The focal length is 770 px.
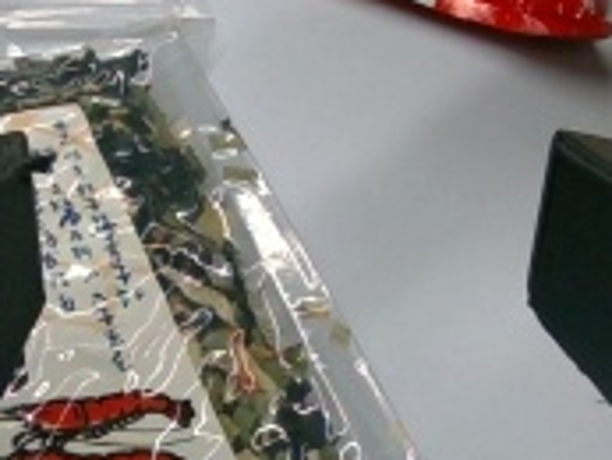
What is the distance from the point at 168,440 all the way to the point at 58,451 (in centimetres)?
2.2

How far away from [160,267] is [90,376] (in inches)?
1.28

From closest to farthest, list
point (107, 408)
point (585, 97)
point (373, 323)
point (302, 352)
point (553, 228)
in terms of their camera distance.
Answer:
point (553, 228) < point (107, 408) < point (302, 352) < point (373, 323) < point (585, 97)

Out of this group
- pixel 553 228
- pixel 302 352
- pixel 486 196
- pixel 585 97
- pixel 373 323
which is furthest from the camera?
pixel 585 97

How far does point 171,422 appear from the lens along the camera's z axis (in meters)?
0.156

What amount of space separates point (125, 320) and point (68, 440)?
0.030 meters

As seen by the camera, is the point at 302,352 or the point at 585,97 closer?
the point at 302,352

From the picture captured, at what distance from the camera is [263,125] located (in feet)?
0.767

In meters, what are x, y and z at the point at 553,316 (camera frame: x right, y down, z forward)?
(0.034, 0.012, 0.108)

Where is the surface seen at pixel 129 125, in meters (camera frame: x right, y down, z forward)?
(-0.049, -0.029, 0.208)

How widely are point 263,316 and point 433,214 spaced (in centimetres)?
6.8

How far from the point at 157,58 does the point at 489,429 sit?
141 millimetres

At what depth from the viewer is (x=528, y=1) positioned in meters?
0.272

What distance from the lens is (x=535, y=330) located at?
20.4 cm

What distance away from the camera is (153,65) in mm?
228

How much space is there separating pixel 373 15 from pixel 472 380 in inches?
5.71

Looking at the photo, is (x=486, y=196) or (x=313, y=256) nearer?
(x=313, y=256)

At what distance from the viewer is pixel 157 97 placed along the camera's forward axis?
21.8 centimetres

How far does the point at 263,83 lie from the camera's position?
0.246 meters

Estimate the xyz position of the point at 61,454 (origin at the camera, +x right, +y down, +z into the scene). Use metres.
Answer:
(-0.048, 0.044, 0.146)

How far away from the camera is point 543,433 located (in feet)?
0.607

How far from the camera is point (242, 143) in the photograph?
210 mm

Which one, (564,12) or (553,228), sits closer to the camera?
(553,228)
